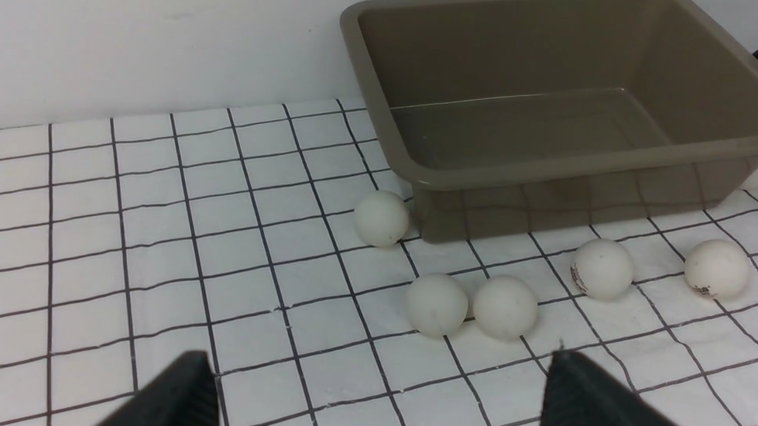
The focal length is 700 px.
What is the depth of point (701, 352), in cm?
45.3
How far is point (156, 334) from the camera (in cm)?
44.2
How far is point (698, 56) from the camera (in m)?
0.579
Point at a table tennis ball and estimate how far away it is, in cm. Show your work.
Position in the image: (602, 269)
Opposite edges: (593, 297), (612, 240)
Size in pixels = √((612 - 593)² + (297 - 240)²) = 60 px
Actual size ≈ 4.0 cm
Distance from the camera = focal length × actual size / size in pixels = 700 × 4.0 / 60 = 46.7 cm
